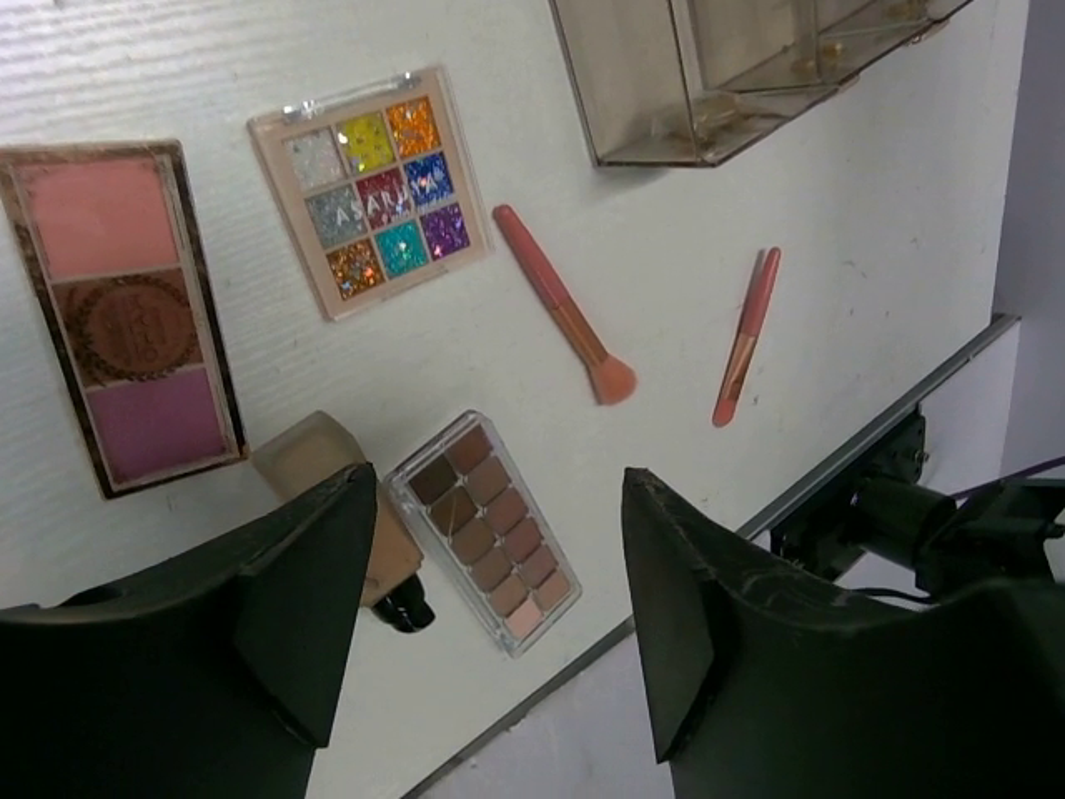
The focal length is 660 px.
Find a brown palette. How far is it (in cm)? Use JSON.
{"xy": [460, 490], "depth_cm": 28.7}
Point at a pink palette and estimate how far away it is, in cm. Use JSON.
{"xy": [102, 215], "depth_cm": 18.5}
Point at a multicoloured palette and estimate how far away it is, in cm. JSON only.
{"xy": [368, 170], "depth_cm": 22.8}
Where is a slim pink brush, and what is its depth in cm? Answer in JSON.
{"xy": [611, 378], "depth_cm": 32.1}
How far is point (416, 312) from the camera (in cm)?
25.8
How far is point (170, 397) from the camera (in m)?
0.209
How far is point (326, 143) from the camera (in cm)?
21.9
